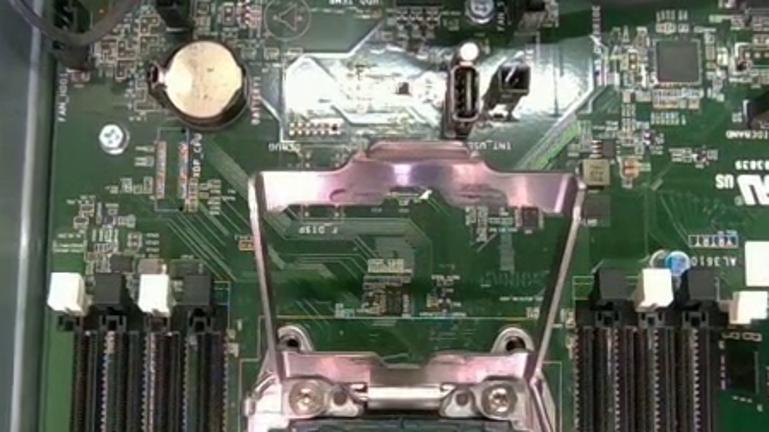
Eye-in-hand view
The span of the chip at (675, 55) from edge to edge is 12 millimeters.
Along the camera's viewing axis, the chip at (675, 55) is 177 millimeters out.
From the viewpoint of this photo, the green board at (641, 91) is 176 millimeters away.
